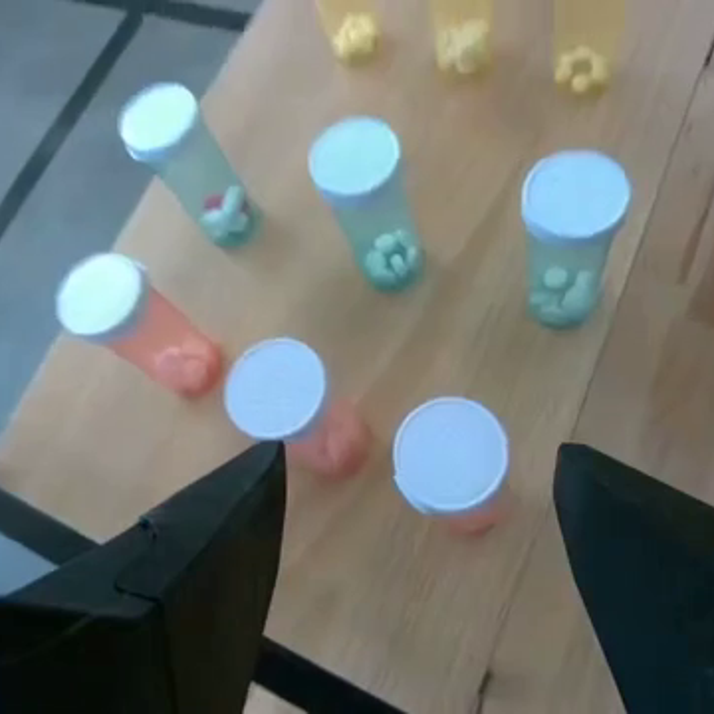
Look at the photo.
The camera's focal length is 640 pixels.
From the camera, which is not to the right of the other, the white cap seen at [453, 439] or the pink bottle seen at [118, 314]?
Answer:
the pink bottle
After releasing the pink bottle seen at [118, 314], which way in the camera image should the wrist move to get to the white cap seen at [453, 439], left or right?
Answer:
right
